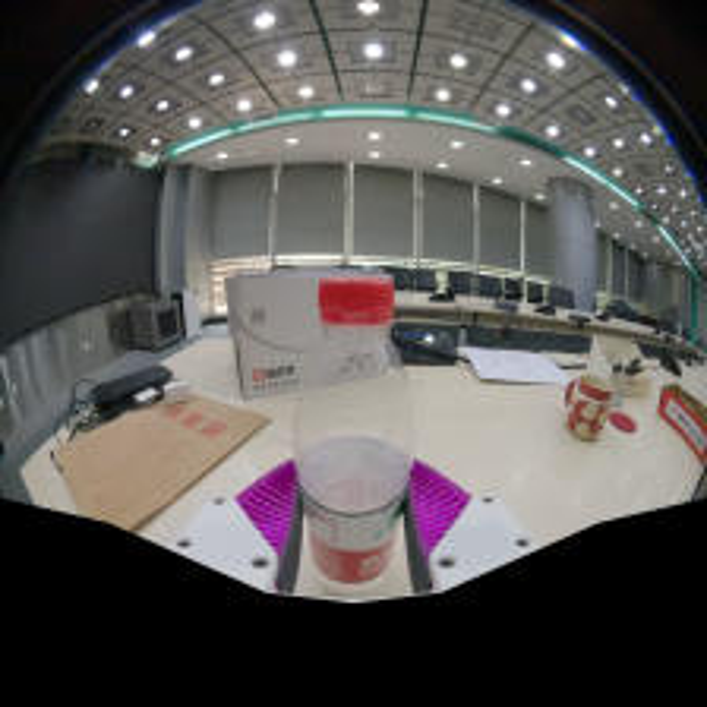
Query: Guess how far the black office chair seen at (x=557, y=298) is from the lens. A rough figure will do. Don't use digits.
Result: Two thousand eight hundred forty-nine millimetres.
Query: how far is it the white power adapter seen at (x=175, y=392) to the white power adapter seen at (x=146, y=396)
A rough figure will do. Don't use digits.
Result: Sixty-six millimetres.
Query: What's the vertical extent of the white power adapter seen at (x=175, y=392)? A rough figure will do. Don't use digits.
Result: Thirty-four millimetres.
